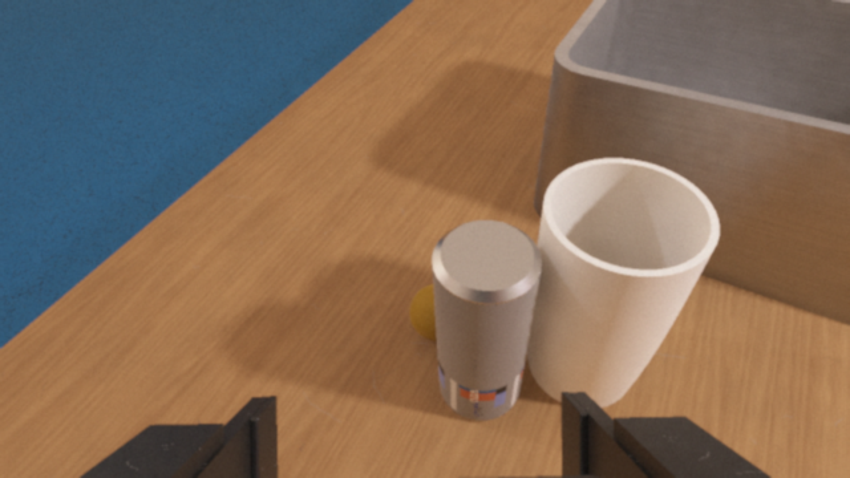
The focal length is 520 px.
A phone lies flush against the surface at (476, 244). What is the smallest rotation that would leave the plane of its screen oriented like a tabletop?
0°

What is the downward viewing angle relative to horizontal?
47°

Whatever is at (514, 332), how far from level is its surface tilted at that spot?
90°

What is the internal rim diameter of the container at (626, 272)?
7.4 centimetres

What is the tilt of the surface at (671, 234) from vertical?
0°

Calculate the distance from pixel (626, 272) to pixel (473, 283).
6.7 centimetres

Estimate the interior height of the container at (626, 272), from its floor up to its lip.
13.8 centimetres

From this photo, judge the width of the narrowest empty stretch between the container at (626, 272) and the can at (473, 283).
0.5 centimetres

